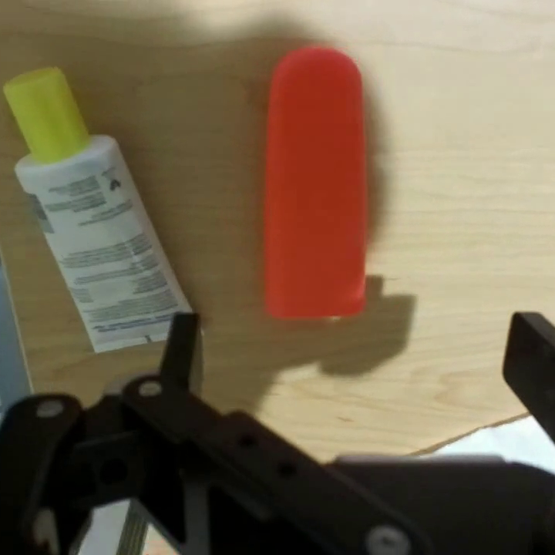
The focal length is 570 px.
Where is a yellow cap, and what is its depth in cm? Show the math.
Location: (49, 116)
Endpoints: (28, 72), (66, 157)
Apparent size = √((66 − 28)² + (157 − 72)²) = 93 px
Real size ≈ 3.1 cm
Depth = focal length × real size / apparent size = 570 × 3.1 / 93 = 19.0 cm
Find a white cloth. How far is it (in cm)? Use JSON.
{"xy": [498, 442], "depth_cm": 29.1}
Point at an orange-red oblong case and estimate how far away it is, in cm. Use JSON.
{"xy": [317, 185], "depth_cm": 20.2}
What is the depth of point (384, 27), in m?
0.203
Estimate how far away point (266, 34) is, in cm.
20.6
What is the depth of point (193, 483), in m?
0.095
